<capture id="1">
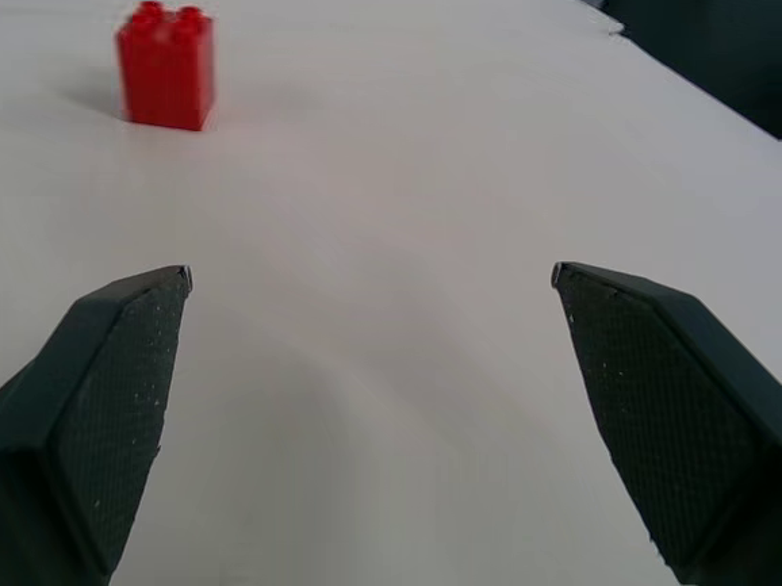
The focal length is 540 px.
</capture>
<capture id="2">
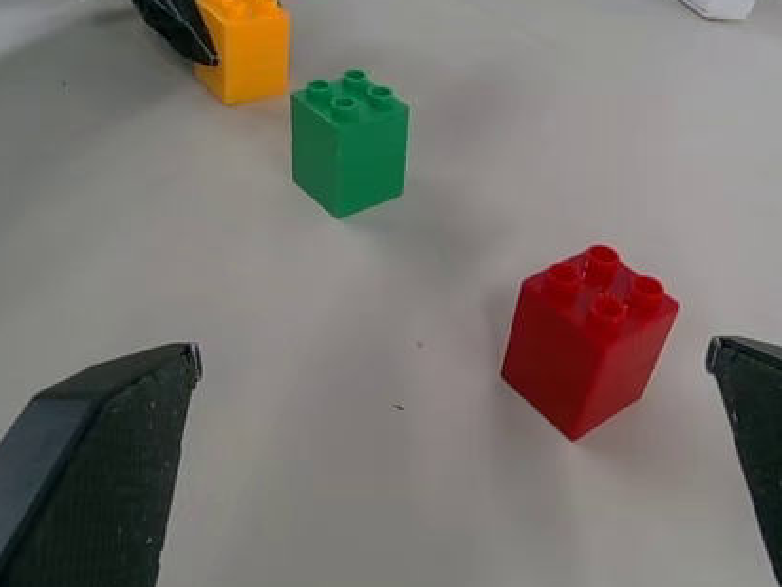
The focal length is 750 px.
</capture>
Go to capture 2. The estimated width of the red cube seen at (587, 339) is 0.048 metres.
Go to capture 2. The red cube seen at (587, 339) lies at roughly 0.194 metres from the camera.
